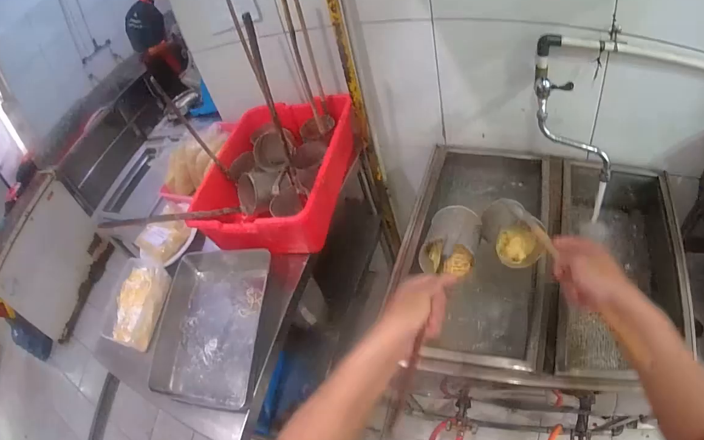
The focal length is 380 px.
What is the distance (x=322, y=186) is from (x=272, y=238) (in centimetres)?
15.2

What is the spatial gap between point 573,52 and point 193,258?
103.5 cm

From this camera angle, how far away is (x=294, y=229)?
30.92 inches

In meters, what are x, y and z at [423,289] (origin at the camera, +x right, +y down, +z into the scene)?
(0.087, 0.086, 0.453)

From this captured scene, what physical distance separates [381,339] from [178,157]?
90.4 centimetres

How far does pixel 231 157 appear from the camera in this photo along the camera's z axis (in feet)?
3.23

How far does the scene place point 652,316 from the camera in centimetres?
28.8

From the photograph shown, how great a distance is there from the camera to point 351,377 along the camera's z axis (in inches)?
15.36

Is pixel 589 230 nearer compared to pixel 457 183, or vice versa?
pixel 589 230

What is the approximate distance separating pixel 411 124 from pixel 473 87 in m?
0.22

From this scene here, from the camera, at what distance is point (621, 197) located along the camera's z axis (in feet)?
2.58

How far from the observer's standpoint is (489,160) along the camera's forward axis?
3.082 feet

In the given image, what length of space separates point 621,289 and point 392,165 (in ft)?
2.89

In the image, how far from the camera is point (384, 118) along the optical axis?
3.356 ft

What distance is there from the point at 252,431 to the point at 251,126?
0.79m

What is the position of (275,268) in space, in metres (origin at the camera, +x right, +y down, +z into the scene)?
(-0.168, 0.102, 0.787)

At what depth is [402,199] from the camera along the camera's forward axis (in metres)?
1.22

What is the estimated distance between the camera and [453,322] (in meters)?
0.75

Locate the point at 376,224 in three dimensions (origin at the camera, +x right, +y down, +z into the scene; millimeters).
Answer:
(81, 14, 1221)

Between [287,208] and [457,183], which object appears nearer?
[287,208]
